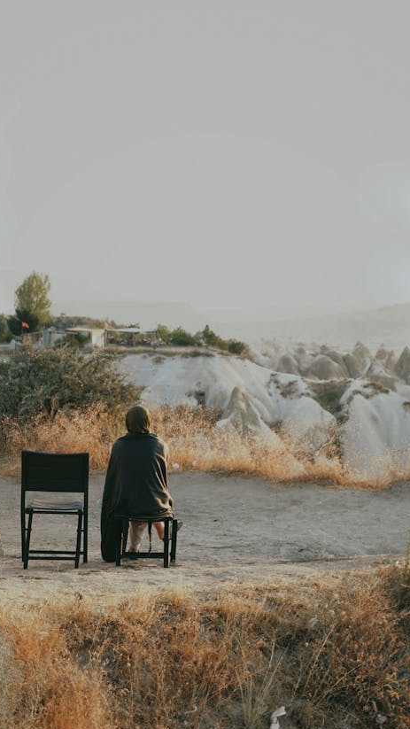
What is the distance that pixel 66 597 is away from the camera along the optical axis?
13.9 ft

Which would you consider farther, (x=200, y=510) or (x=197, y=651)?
(x=200, y=510)

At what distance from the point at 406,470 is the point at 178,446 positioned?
2.68 m

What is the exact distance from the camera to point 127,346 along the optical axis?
46.6 meters

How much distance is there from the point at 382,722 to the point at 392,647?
0.39m

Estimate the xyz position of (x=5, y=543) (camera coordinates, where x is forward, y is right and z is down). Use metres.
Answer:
(6.59, -1.59, 1.43)

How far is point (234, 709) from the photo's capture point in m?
3.71

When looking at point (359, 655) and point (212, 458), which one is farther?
point (212, 458)

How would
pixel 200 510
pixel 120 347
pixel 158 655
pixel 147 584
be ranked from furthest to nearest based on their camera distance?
pixel 120 347, pixel 200 510, pixel 147 584, pixel 158 655

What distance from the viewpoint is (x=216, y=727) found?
11.6ft

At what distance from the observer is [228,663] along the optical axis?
149 inches

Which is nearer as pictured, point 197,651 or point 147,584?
point 197,651

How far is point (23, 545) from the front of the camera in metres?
5.43

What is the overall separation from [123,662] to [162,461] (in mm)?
1960

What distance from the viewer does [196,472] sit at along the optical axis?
9.34 metres

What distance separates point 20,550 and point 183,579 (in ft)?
5.83

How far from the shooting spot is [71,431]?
32.8 feet

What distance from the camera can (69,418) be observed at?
1080 centimetres

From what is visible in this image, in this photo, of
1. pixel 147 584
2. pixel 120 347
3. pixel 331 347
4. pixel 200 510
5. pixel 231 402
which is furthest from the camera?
pixel 331 347

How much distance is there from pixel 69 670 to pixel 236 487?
545cm

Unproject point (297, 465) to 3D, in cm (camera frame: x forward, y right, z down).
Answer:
(936, 105, 115)

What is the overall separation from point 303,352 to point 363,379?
50.5 ft

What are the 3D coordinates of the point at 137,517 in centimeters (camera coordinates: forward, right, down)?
(539, -44, 101)
